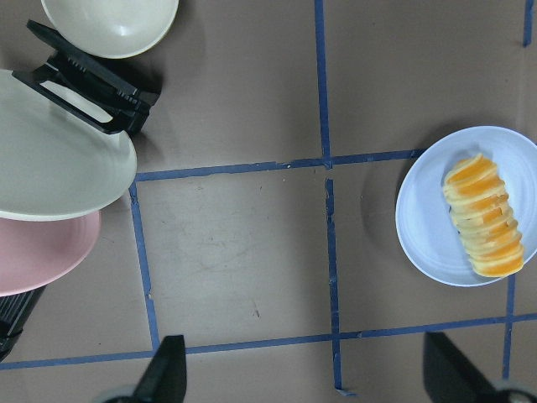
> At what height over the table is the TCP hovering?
approximately 331 mm
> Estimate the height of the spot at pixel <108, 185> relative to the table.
approximately 86 mm
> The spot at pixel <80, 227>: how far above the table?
approximately 67 mm
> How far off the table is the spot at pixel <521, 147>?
approximately 18 mm
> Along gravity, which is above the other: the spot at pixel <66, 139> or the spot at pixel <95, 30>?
the spot at pixel <66, 139>
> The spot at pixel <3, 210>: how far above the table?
approximately 176 mm
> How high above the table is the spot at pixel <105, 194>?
approximately 100 mm
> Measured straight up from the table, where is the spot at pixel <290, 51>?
approximately 0 mm
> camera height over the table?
approximately 474 mm
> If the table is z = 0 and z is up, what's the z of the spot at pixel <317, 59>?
approximately 0 mm
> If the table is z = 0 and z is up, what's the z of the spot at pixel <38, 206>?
approximately 151 mm
